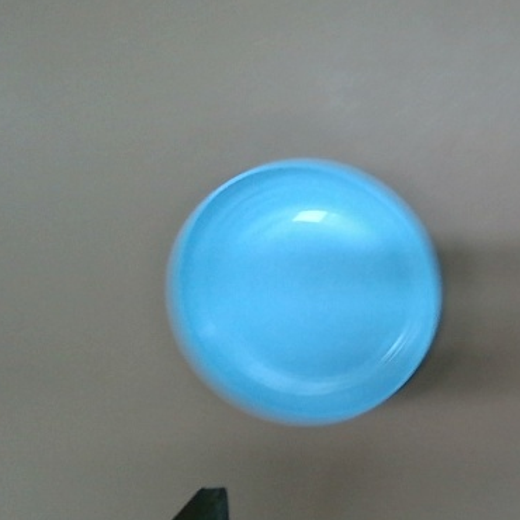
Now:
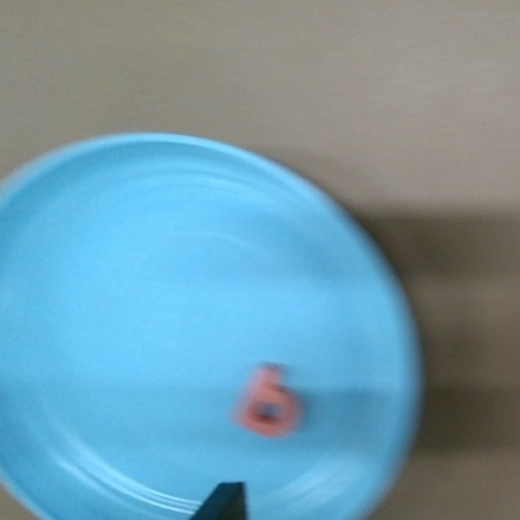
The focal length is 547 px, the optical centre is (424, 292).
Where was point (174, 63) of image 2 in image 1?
[304, 119]
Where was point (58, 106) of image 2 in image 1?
[237, 145]
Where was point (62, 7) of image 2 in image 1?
[242, 91]
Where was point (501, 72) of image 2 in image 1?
[488, 118]
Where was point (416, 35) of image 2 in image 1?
[440, 99]
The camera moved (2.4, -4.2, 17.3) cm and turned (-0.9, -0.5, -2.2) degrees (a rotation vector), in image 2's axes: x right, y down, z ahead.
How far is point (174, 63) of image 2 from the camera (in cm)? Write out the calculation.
In image 1: (304, 119)
Lens distortion: small
With the camera's turn undone = (304, 119) rotated by (0.9, 0.5, 2.2) degrees = (315, 105)
Shift in x = 315 − 174 = 141 px
Pixels from centre = 315 − 424 = -109 px
Depth = (focal length × move right − pixels from centre × move ahead) / shift = (547 × 2.4 − (-109) × 17.3) / 141 = (1312.8 − (-1885.7)) / 141 = 3198.5 / 141 = 22.7 cm
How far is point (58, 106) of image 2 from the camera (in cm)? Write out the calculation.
In image 1: (237, 145)
Lens distortion: small
With the camera's turn undone = (237, 145) rotated by (0.9, 0.5, 2.2) degrees = (247, 129)
Shift in x = 247 − 58 = 189 px
Pixels from centre = 247 − 424 = -177 px
Depth = (focal length × move right − pixels from centre × move ahead) / shift = (547 × 2.4 − (-177) × 17.3) / 189 = (1312.8 − (-3062.1)) / 189 = 4374.9 / 189 = 23.1 cm
